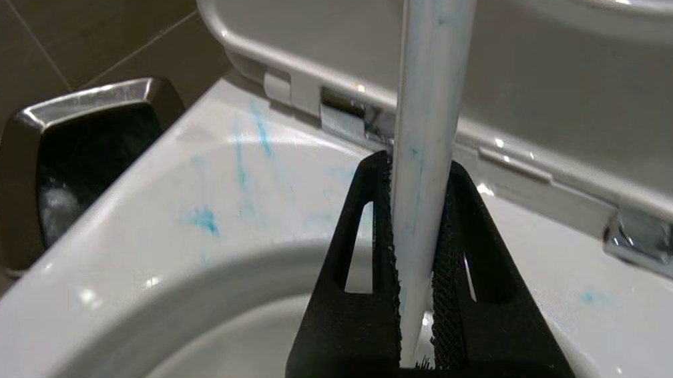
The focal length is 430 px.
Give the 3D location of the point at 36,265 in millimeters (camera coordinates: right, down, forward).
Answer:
(-154, 39, 230)

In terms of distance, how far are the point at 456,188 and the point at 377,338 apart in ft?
0.161

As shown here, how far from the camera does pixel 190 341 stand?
258 millimetres

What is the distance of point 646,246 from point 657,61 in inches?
4.01

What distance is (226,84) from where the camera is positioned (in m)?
0.304

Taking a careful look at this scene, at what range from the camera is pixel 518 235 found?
22.8cm

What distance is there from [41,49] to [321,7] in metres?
0.418

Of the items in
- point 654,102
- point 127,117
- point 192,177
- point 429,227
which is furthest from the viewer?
point 127,117

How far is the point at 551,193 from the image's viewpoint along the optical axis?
217mm

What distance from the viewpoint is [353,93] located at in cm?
24.0

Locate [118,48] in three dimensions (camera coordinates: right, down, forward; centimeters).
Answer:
(-27.6, -18.0, 56.2)

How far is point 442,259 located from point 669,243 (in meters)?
0.173

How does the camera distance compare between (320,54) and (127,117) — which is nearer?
(320,54)

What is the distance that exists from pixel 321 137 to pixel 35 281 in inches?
6.67

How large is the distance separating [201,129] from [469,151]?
16.7cm

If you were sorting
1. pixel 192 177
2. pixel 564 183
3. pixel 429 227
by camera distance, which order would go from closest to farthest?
1. pixel 429 227
2. pixel 564 183
3. pixel 192 177

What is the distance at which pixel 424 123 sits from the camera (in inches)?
3.26

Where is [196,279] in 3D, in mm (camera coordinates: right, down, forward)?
(-72, 46, 226)

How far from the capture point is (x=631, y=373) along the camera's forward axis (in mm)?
185

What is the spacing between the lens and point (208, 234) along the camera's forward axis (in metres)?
0.237

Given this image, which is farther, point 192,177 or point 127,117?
point 127,117

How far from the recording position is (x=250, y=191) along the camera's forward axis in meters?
0.252
